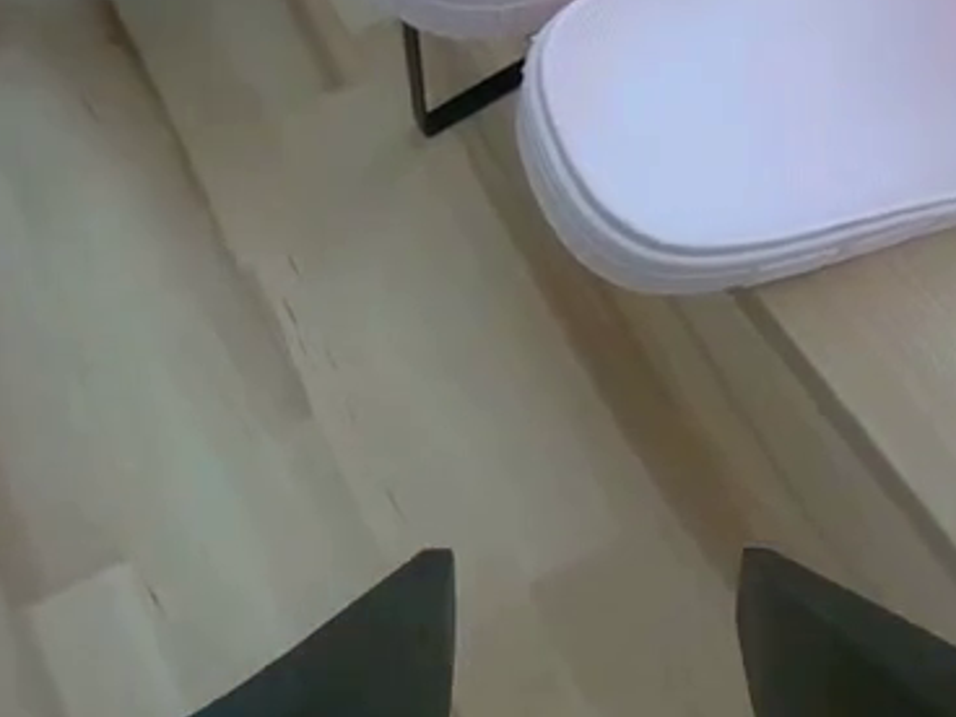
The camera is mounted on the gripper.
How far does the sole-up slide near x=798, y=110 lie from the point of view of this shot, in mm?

193

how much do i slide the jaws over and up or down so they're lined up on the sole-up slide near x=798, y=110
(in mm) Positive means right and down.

(49, -56)

